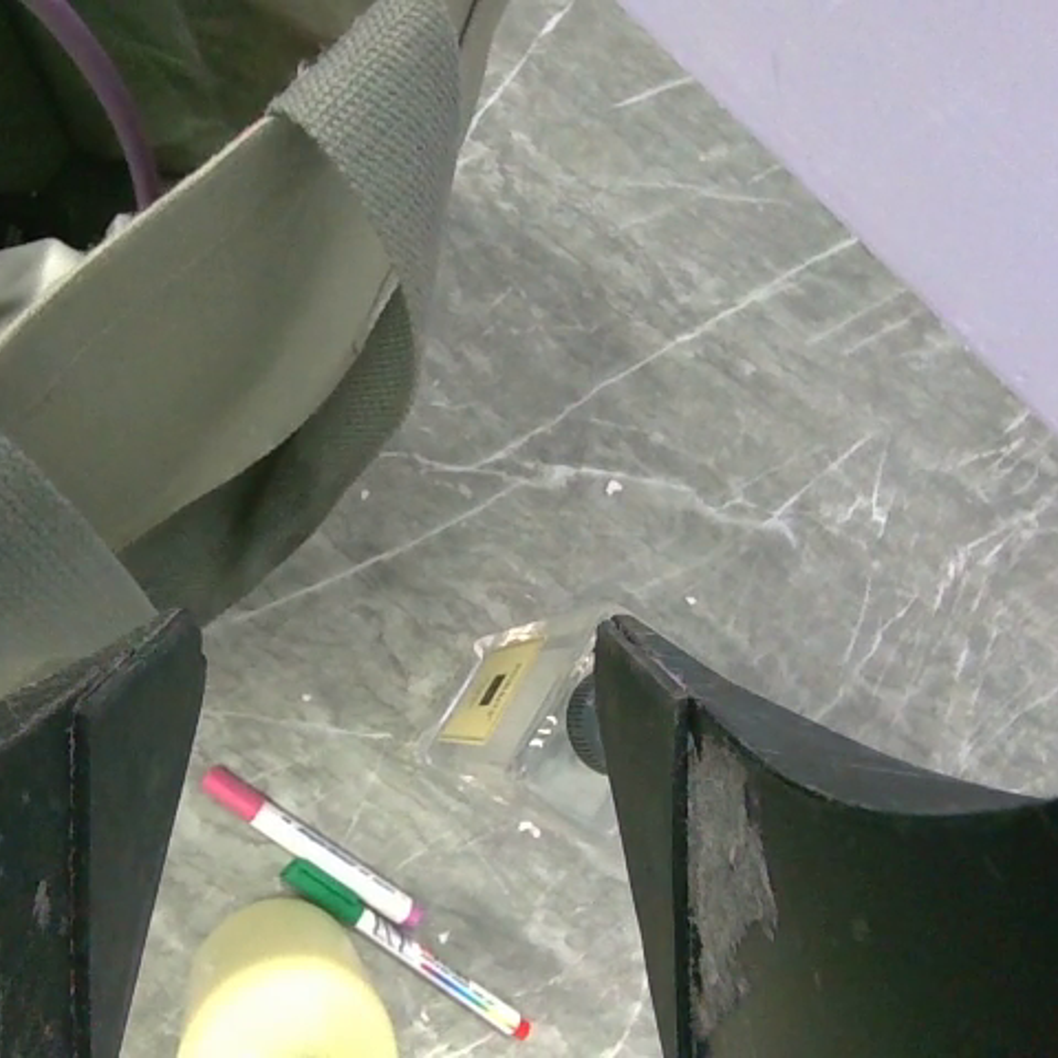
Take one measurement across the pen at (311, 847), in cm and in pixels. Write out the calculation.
True size ≈ 12.4 cm
Edge pixels: (205, 774), (417, 921)
Size in pixels = √((417 - 205)² + (921 - 774)²) = 258 px
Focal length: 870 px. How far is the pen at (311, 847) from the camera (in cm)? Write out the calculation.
Depth = focal length · true size / size in pixels = 870 · 12.4 / 258 = 41.8 cm
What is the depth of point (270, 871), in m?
0.41
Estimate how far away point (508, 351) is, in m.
0.49
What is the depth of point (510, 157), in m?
0.52
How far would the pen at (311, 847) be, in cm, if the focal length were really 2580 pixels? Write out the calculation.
Depth = focal length · true size / size in pixels = 2580 · 12.4 / 258 = 124.0 cm
